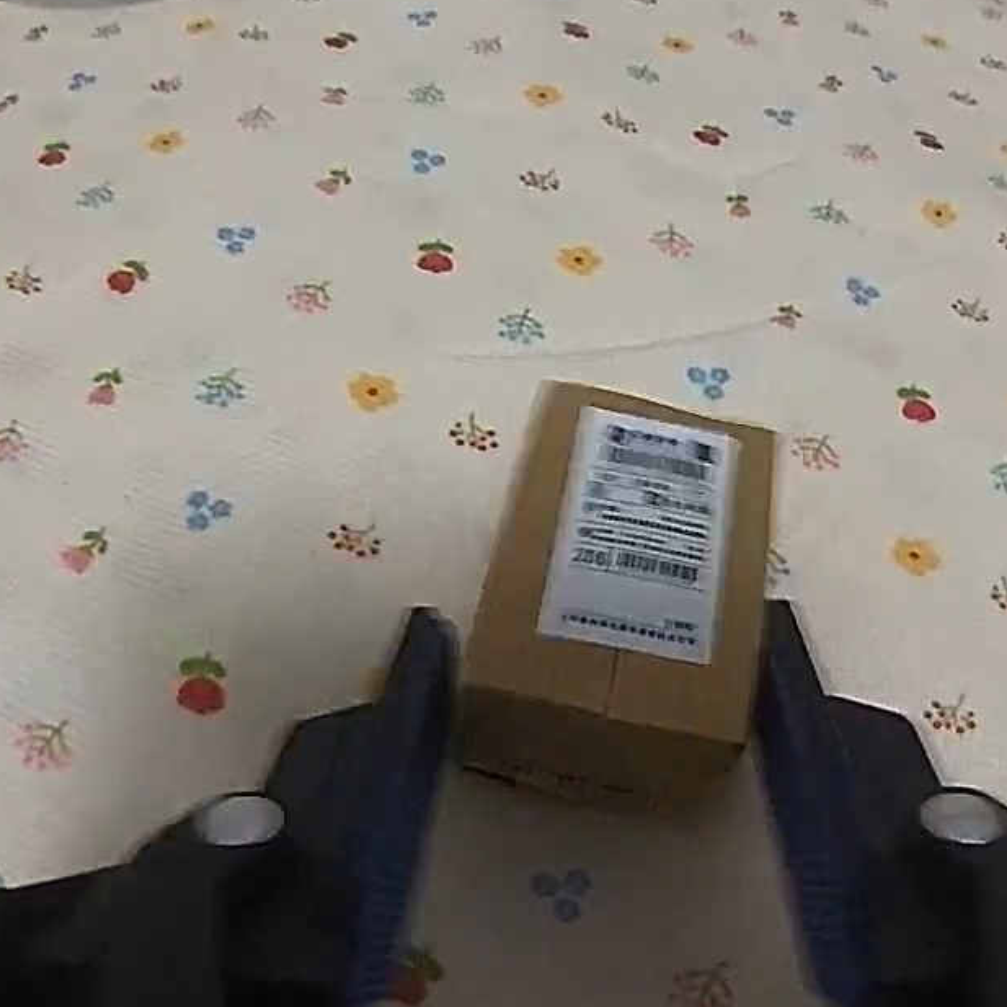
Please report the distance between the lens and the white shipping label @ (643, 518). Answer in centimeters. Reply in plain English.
Looks like 11.6 cm.
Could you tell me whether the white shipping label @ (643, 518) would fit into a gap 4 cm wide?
yes
